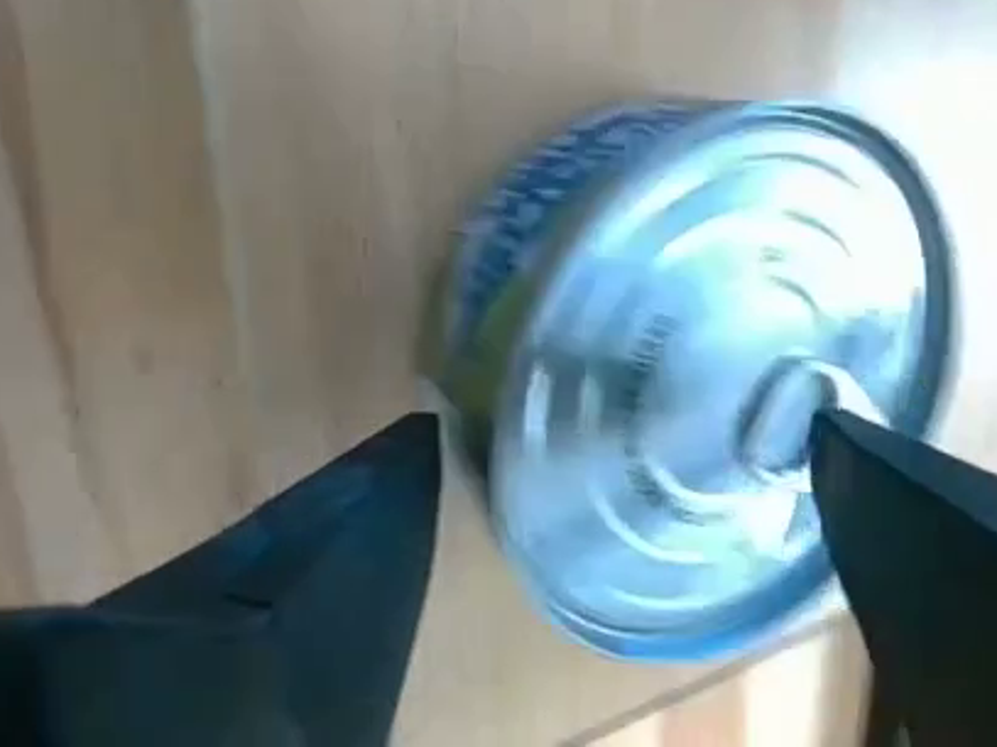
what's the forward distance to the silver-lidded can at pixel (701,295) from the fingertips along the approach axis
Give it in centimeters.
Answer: Approximately 1.3 cm.
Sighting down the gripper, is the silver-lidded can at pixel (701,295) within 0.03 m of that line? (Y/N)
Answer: Y
